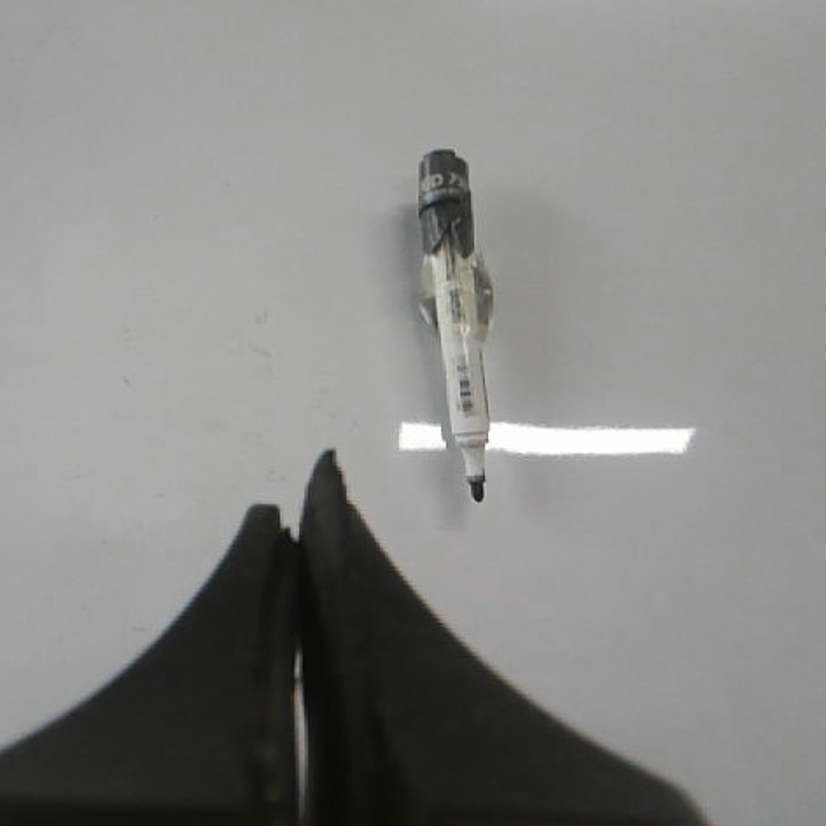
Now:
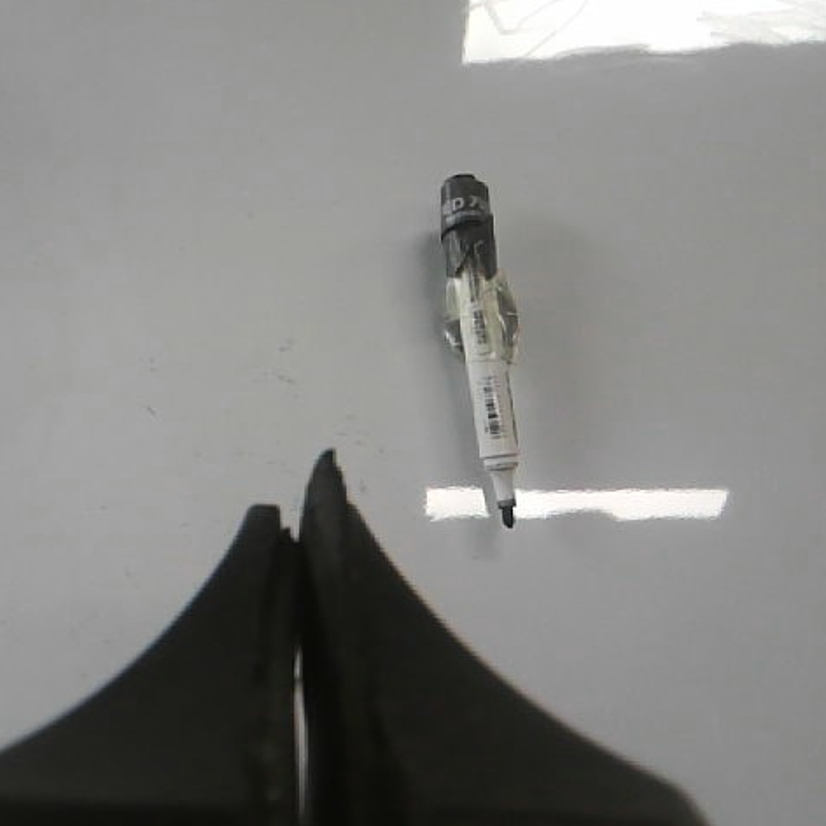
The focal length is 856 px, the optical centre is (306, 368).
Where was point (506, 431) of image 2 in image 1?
[478, 408]
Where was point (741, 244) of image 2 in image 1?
[714, 222]
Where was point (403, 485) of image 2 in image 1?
[376, 458]
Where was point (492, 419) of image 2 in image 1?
[465, 396]
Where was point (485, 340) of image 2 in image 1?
[460, 318]
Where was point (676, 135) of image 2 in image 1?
[655, 109]
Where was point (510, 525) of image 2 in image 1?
[479, 499]
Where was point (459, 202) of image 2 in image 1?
[438, 179]
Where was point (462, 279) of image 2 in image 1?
[439, 257]
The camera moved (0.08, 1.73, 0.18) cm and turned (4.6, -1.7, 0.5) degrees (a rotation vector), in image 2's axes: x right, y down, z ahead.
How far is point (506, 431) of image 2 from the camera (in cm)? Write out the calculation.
In image 1: (478, 408)
Lens distortion: small
Corrected for the turn = (478, 408) rotated by (-4.6, 1.7, -0.5) degrees = (507, 476)
Shift in y = 476 - 431 = 45 px
Pixels from centre = 476 - 368 = 108 px
Depth = (focal length * move down - pixels from centre * move ahead) / shift = (856 * 1.73 - 108 * 0.18) / 45 = (1480.88 - 19.44) / 45 = 1461.44 / 45 = 32.5 cm
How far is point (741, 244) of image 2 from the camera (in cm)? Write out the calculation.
In image 1: (714, 222)
Lens distortion: small
Corrected for the turn = (714, 222) rotated by (-4.6, 1.7, -0.5) degrees = (740, 287)
Shift in y = 287 - 244 = 43 px
Pixels from centre = 287 - 368 = -81 px
Depth = (focal length * move down - pixels from centre * move ahead) / shift = (856 * 1.73 - (-81) * 0.18) / 43 = (1480.88 - (-14.58)) / 43 = 1495.46 / 43 = 34.8 cm
